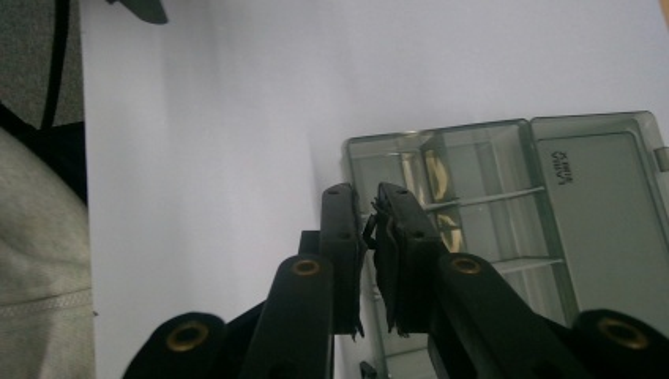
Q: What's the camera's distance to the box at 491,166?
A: Depth: 0.269 m.
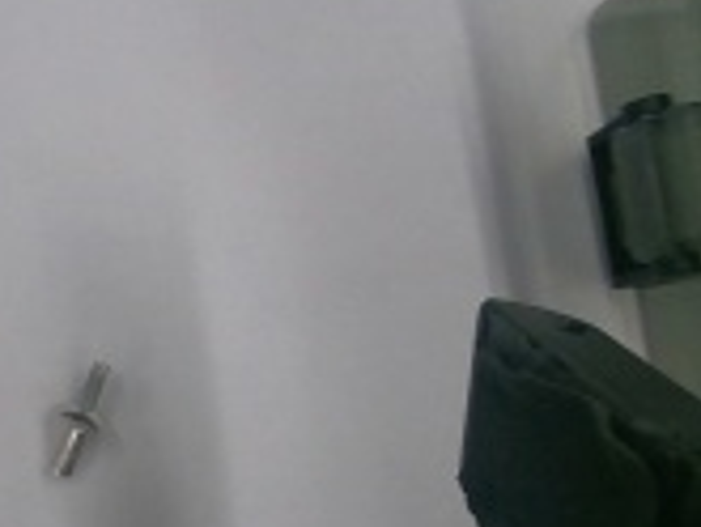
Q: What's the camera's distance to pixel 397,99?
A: Depth: 0.169 m.
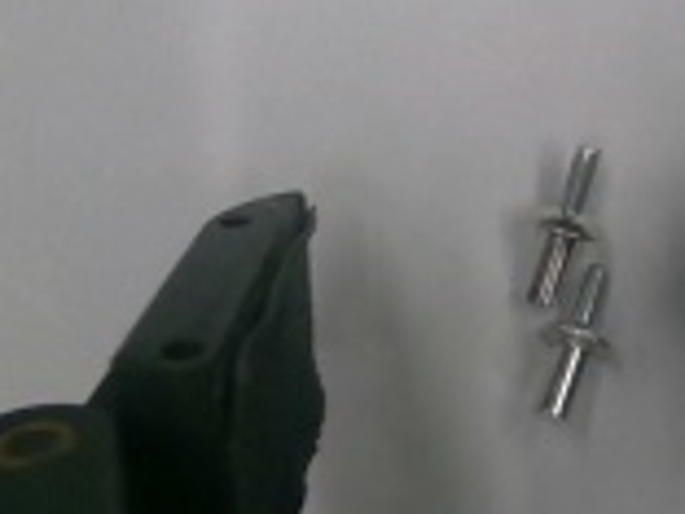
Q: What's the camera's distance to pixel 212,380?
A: Depth: 0.067 m.
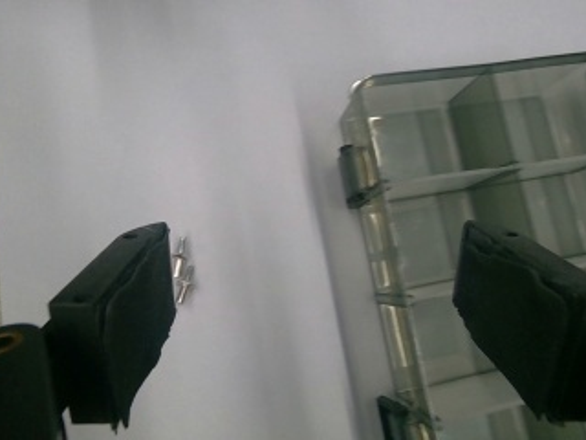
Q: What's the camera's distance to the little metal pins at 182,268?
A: Depth: 0.191 m.
